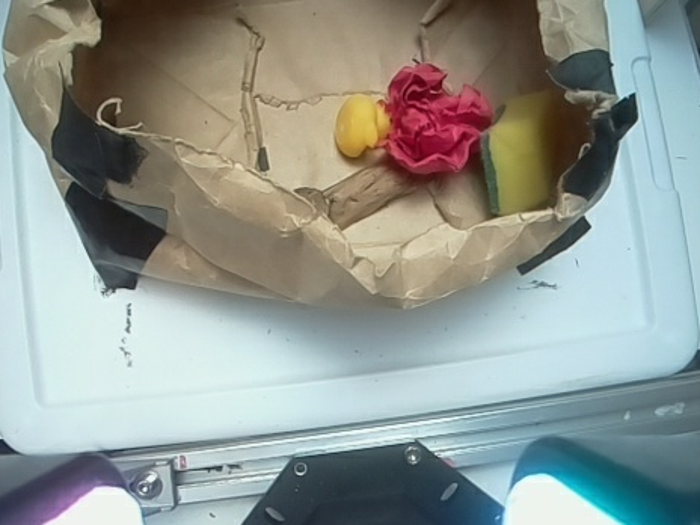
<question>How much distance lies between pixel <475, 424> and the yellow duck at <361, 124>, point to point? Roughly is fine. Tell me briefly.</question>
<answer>7 in</answer>
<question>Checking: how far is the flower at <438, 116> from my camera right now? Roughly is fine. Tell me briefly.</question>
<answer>The flower at <438, 116> sits about 11 in away.</answer>
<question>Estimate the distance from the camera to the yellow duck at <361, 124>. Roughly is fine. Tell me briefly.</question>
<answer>The depth is 11 in.</answer>
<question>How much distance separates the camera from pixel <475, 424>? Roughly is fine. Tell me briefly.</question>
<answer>Looks like 11 in.</answer>
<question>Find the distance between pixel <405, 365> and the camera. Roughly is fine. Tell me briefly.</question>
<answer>It's about 11 in away.</answer>
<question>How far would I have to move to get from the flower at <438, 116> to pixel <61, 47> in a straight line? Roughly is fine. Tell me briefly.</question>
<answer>Roughly 7 in.</answer>
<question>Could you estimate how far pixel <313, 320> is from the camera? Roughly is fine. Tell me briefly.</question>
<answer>It's 11 in away.</answer>
